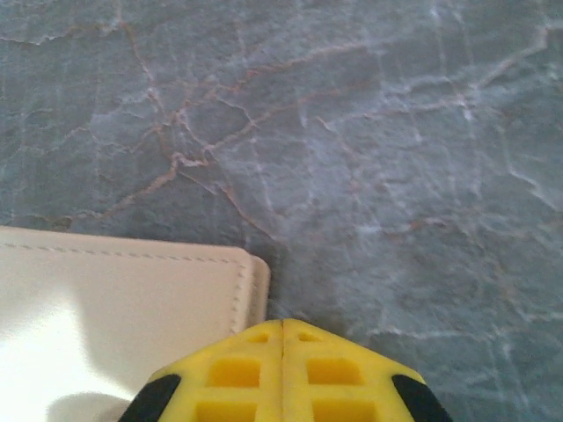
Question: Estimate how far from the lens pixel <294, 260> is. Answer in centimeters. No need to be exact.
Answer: 10 cm

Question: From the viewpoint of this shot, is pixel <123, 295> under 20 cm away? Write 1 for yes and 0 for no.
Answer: 1

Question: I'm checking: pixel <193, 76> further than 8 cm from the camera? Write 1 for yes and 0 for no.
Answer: 1

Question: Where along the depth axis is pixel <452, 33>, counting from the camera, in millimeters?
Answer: 86 mm

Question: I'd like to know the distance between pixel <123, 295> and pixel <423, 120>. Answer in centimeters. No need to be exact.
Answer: 11 cm

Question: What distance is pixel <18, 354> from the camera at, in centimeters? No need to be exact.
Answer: 13 cm

